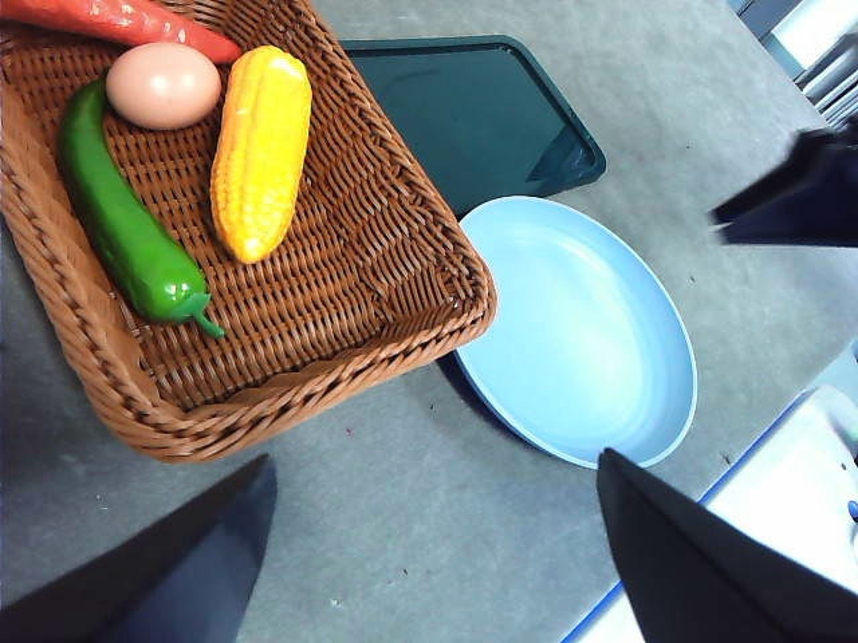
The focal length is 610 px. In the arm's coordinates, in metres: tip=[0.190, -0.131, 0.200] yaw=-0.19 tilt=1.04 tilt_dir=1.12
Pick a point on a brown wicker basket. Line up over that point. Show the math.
Brown wicker basket: at (390, 287)
Where the gripper would land: (274, 627)
Error right in the image ≈ 0.035 m
Error up in the image ≈ 0.175 m
Image right, in the arm's axes = (cos(yaw), sin(yaw)) = (cos(-0.19), sin(-0.19)) = (0.982, -0.189)
Image up, in the arm's axes = (-sin(yaw), cos(yaw)) = (0.189, 0.982)
Move = error right · image right + error up · image up = 0.035 · (0.982, -0.189) + 0.175 · (0.189, 0.982) = (0.067, 0.165) m
New position = tip + move = (0.190, -0.131) + (0.067, 0.165) = (0.257, 0.034) m
Length of the move = √(0.067² + 0.165²) = 0.178 m
Lined up to begin with (within 0.02 m)? 0.178 ≥ 0.02, so no
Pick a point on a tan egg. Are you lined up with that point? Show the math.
Tan egg: at (165, 83)
Where the gripper would land: (274, 627)
Error right in the image ≈ -0.104 m
Error up in the image ≈ 0.238 m
Image right, in the arm's axes = (cos(yaw), sin(yaw)) = (cos(-0.19), sin(-0.19)) = (0.982, -0.189)
Image up, in the arm's axes = (-sin(yaw), cos(yaw)) = (0.189, 0.982)
Move = error right · image right + error up · image up = -0.104 · (0.982, -0.189) + 0.238 · (0.189, 0.982) = (-0.057, 0.253) m
New position = tip + move = (0.190, -0.131) + (-0.057, 0.253) = (0.133, 0.122) m
Length of the move = √((-0.057)² + 0.253²) = 0.259 m
Lined up (within 0.02 m)? 0.259 ≥ 0.02, so no
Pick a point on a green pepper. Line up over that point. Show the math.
Green pepper: at (128, 221)
Where the gripper would land: (274, 627)
Error right in the image ≈ -0.098 m
Error up in the image ≈ 0.150 m
Image right, in the arm's axes = (cos(yaw), sin(yaw)) = (cos(-0.19), sin(-0.19)) = (0.982, -0.189)
Image up, in the arm's axes = (-sin(yaw), cos(yaw)) = (0.189, 0.982)
Move = error right · image right + error up · image up = -0.098 · (0.982, -0.189) + 0.150 · (0.189, 0.982) = (-0.068, 0.166) m
New position = tip + move = (0.190, -0.131) + (-0.068, 0.166) = (0.122, 0.035) m
Length of the move = √((-0.068)² + 0.166²) = 0.179 m
Lined up to begin with (within 0.02 m)? 0.179 ≥ 0.02, so no
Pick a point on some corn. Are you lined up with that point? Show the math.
Corn: at (262, 149)
Where the gripper would land: (274, 627)
Error right in the image ≈ -0.050 m
Error up in the image ≈ 0.204 m
Image right, in the arm's axes = (cos(yaw), sin(yaw)) = (cos(-0.19), sin(-0.19)) = (0.982, -0.189)
Image up, in the arm's axes = (-sin(yaw), cos(yaw)) = (0.189, 0.982)
Move = error right · image right + error up · image up = -0.050 · (0.982, -0.189) + 0.204 · (0.189, 0.982) = (-0.011, 0.210) m
New position = tip + move = (0.190, -0.131) + (-0.011, 0.210) = (0.179, 0.079) m
Length of the move = √((-0.011)² + 0.210²) = 0.210 m
Lined up (within 0.02 m)? 0.210 ≥ 0.02, so no
